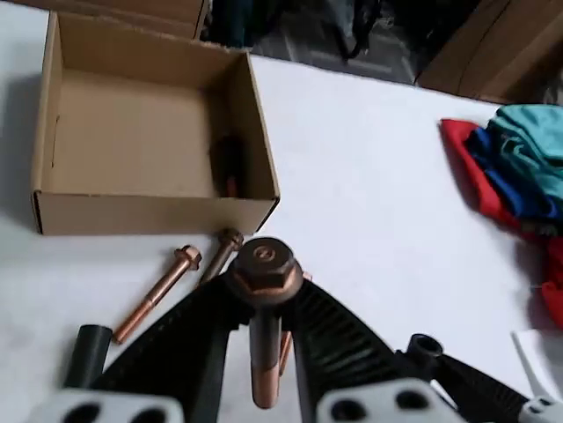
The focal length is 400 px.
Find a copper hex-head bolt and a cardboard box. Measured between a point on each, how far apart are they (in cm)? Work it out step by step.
Copper hex-head bolt: at (231, 240), depth ~ 29.1 cm
Cardboard box: at (137, 101), depth ~ 34.2 cm
Difference across the image ~ 14.4 cm
Depth difference = 34.2 - 29.1 = 5.1 cm
Distance = sqrt(difference across the image**2 + depth difference**2) = sqrt(14.4**2 + 5.1**2) = 15.3 cm
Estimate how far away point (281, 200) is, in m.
0.35
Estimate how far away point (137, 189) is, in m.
0.30
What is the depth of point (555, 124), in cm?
50.3
